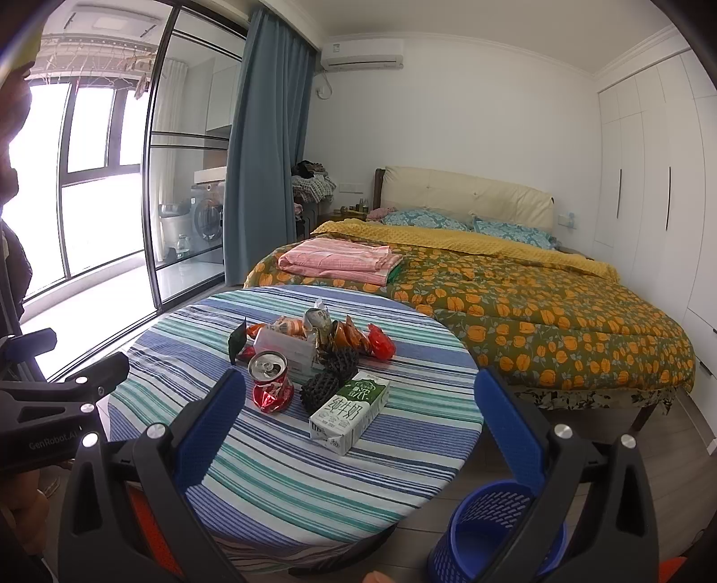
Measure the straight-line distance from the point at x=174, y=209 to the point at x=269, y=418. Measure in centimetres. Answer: It comes to 310.4 centimetres.
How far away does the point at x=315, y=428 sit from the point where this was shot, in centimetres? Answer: I'd estimate 28.6 centimetres.
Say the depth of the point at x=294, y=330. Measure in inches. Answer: Its depth is about 19.1 inches.
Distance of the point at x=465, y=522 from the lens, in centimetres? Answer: Maybe 45.8 centimetres.
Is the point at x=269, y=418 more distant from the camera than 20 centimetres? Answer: Yes.
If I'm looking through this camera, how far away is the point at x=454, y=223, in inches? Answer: I'd estimate 82.5 inches.
